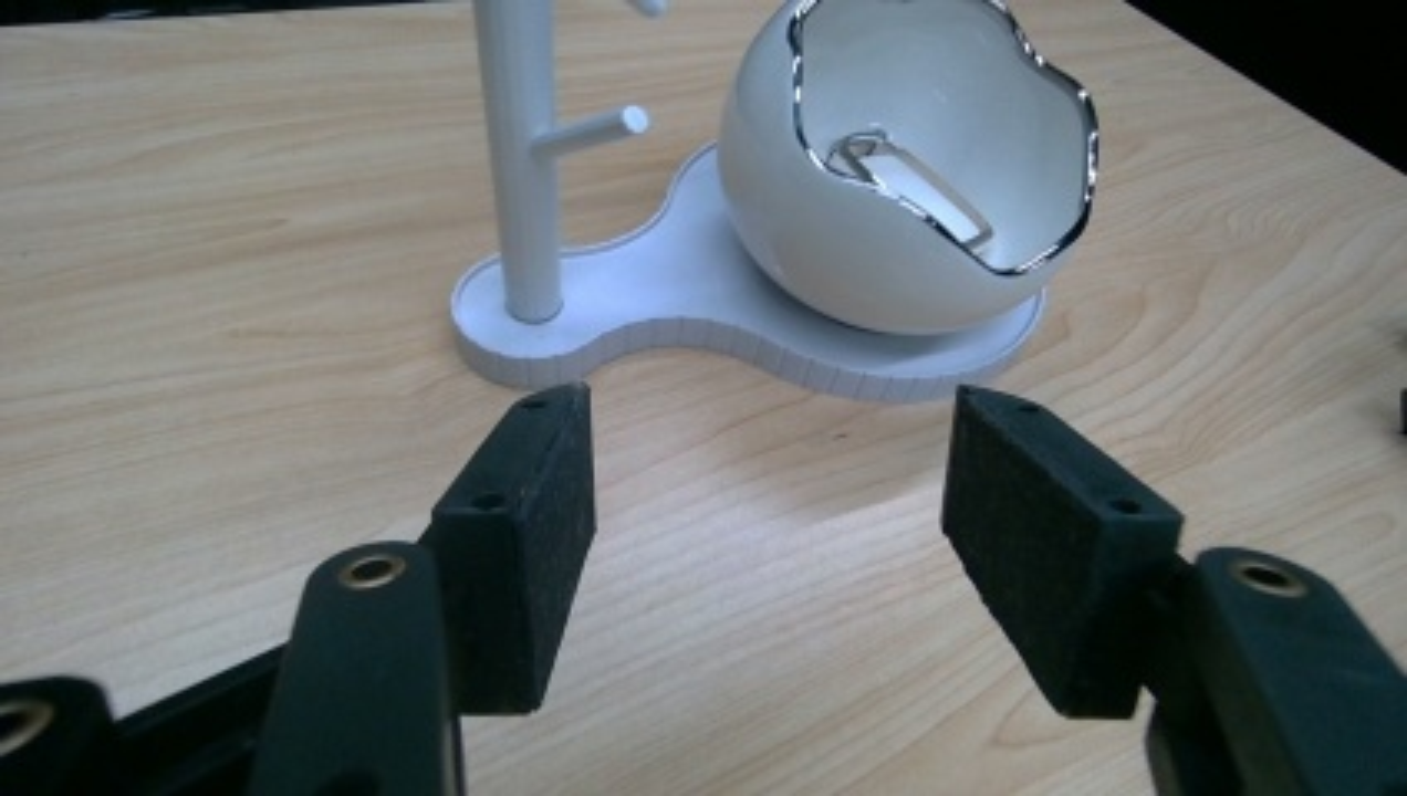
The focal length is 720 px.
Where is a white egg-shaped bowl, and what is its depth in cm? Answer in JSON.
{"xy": [910, 134], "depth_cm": 29.7}
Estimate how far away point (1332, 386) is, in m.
0.317
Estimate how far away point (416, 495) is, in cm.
22.4
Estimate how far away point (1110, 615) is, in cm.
7.2
